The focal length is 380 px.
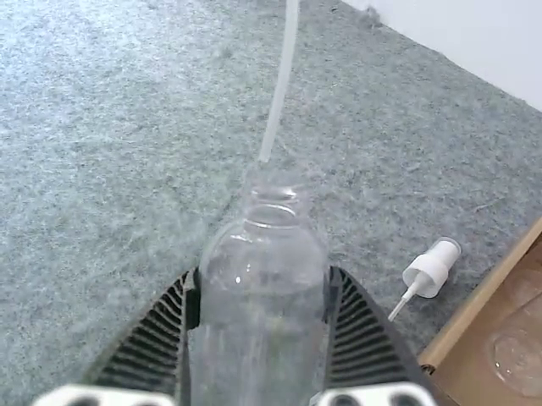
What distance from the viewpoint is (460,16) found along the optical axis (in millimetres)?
380

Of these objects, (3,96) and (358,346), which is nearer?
(358,346)

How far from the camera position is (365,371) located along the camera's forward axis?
0.084m

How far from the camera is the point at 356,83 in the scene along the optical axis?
35.5 cm

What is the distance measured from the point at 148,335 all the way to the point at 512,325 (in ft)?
0.728

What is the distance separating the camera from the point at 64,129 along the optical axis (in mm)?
292

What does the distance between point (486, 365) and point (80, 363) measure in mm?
222

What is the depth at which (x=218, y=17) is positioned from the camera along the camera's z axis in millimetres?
401

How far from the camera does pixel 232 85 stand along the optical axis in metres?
0.337

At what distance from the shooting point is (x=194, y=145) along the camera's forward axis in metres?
0.291

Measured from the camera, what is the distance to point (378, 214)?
268mm

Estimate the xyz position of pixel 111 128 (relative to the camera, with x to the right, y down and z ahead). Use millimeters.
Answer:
(-129, -58, 295)

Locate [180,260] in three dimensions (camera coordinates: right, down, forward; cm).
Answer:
(-6.1, 3.5, 23.6)

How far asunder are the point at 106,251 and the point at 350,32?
329 millimetres

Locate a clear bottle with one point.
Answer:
[260, 288]

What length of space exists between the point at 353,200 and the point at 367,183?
0.068ft

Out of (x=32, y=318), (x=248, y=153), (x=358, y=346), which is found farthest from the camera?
(x=248, y=153)
